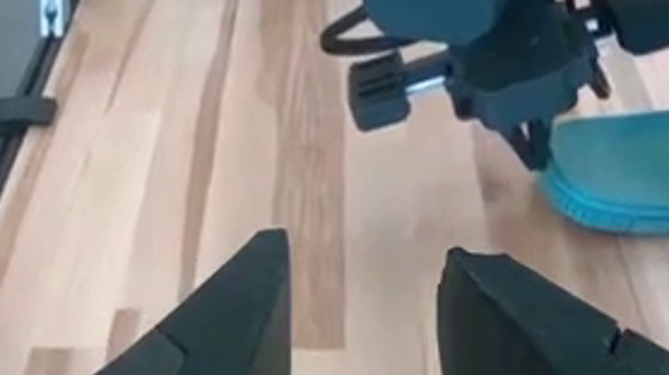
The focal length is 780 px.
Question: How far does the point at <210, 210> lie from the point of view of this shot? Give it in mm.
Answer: Looks like 508 mm.

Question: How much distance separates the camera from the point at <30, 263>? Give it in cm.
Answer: It's 48.2 cm away.

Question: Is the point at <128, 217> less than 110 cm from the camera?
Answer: yes

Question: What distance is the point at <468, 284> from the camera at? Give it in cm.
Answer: I'd estimate 9.1 cm.

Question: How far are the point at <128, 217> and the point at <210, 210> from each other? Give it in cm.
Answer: Just about 5.3 cm.

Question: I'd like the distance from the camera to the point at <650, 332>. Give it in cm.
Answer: Roughly 44.4 cm.

